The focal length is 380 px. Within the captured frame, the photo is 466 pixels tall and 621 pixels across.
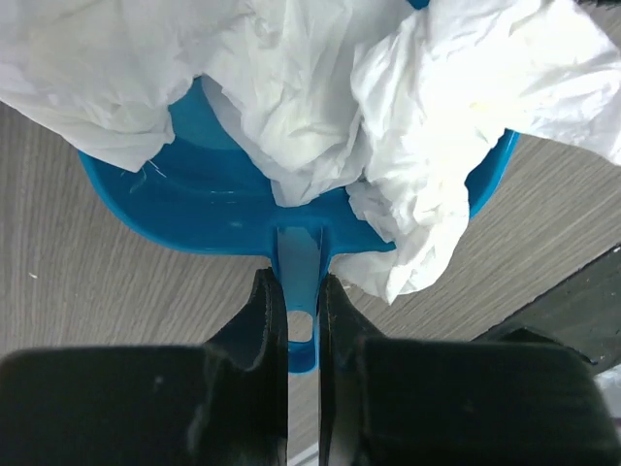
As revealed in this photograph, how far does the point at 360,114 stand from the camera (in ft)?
0.315

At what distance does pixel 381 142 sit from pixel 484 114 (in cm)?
2.5

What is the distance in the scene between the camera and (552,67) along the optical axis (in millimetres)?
87

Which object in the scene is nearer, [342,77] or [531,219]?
[342,77]

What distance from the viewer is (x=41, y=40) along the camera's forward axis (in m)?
0.075

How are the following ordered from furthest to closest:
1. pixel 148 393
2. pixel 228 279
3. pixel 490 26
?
pixel 228 279
pixel 490 26
pixel 148 393

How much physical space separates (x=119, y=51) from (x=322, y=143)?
5.1cm

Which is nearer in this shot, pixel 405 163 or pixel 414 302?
pixel 405 163

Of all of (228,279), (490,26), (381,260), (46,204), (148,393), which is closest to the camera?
(148,393)

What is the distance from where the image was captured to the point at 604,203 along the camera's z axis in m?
0.147

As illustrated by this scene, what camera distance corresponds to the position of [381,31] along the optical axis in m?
0.086

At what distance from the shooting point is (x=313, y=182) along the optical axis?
0.374 ft

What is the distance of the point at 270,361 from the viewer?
69 mm

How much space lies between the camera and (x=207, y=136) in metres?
0.122

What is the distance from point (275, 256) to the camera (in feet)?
0.400

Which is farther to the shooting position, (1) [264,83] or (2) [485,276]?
(2) [485,276]

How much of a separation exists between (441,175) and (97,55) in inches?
3.22

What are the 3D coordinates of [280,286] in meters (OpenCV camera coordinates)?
(-0.010, 0.016, 0.121)

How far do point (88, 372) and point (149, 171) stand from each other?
0.103m

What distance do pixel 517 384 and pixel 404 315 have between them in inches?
6.58

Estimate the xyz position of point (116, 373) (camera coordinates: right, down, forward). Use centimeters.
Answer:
(-1.7, 1.2, 3.2)

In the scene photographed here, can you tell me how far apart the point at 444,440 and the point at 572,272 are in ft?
0.609

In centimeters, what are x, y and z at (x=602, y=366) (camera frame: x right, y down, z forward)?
(18.1, 8.2, 23.5)
